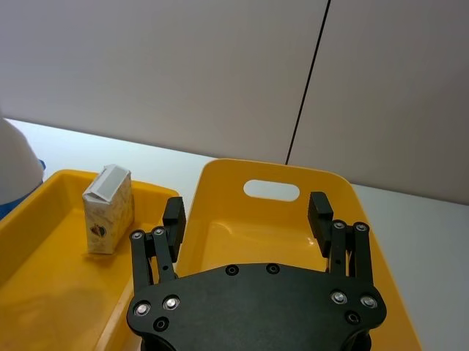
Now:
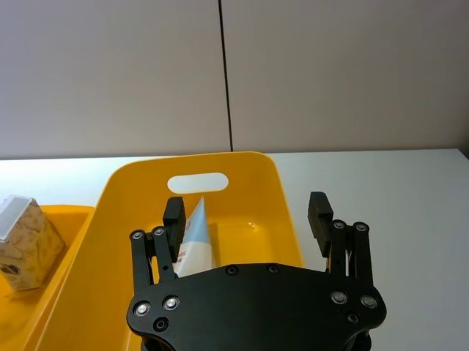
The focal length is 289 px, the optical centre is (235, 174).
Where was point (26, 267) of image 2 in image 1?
[111, 232]
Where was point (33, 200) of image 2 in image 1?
[129, 173]
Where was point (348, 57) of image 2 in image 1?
[420, 107]
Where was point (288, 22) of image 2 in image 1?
[376, 65]
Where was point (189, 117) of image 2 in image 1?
[257, 128]
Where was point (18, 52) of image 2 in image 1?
[125, 38]
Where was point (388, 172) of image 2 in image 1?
[431, 219]
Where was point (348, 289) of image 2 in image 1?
on the gripper
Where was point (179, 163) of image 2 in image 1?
[263, 168]
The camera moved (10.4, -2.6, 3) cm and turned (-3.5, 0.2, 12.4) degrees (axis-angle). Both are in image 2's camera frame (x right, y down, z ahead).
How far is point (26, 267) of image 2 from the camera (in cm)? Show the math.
Match in image 1: (111, 232)
Lens distortion: small
Without the rotation = (111, 232) rotated by (3.5, -0.2, -12.4) degrees = (125, 239)
Shift in x = 125 - 26 = 99 px
Pixels from centre = 125 - 235 = -110 px
Depth = (focal length * move right - pixels from centre * move ahead) / shift = (289 * 10.4 - (-110) * 3) / 99 = (3005.6 - (-330)) / 99 = 3335.6 / 99 = 33.7 cm
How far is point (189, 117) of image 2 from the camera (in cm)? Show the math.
Match in image 1: (257, 128)
Lens distortion: small
Without the rotation = (257, 128) rotated by (3.5, -0.2, -12.4) degrees = (244, 106)
Shift in x = 244 - 189 = 55 px
Pixels from centre = 244 - 235 = 9 px
Depth = (focal length * move right - pixels from centre * move ahead) / shift = (289 * 10.4 - 9 * 3) / 55 = (3005.6 - 27) / 55 = 2978.6 / 55 = 54.2 cm
